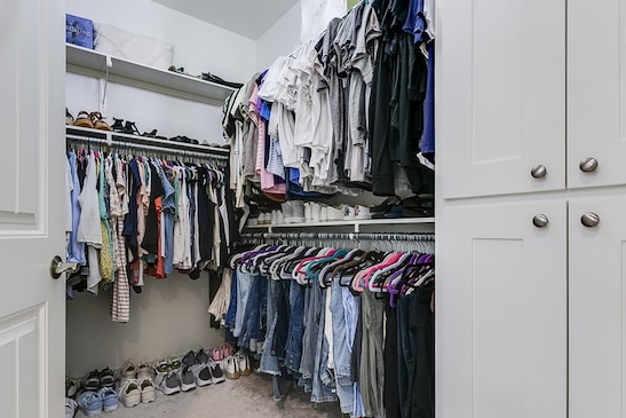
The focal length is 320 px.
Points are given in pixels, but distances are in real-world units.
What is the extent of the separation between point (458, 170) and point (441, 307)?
16.7 inches

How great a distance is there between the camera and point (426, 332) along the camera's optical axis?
1147 millimetres

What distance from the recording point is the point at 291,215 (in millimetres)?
2139

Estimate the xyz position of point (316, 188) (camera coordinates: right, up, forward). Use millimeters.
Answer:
(17, 108, 1724)

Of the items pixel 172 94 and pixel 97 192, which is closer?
pixel 97 192

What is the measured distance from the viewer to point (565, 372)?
74cm

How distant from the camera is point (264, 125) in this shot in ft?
6.40

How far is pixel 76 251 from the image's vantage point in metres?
1.71

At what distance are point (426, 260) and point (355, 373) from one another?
580mm

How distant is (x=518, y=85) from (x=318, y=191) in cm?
106

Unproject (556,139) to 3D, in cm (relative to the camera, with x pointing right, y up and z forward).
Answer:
(58, 16, 78)

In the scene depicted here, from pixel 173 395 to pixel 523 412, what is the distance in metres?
2.05

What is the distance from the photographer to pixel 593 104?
730mm

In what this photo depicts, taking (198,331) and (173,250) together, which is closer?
(173,250)

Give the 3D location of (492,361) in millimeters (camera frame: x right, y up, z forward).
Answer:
(480, -408, 863)

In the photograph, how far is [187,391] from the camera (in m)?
2.11

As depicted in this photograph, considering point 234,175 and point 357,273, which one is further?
point 234,175

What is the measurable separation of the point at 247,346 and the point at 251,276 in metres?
0.45

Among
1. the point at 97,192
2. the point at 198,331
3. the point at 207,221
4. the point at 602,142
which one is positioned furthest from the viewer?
the point at 198,331

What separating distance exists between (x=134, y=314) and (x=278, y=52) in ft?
7.79

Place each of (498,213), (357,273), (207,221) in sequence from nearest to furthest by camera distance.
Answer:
(498,213) < (357,273) < (207,221)

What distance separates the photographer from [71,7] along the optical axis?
218cm

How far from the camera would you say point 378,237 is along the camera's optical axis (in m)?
1.69
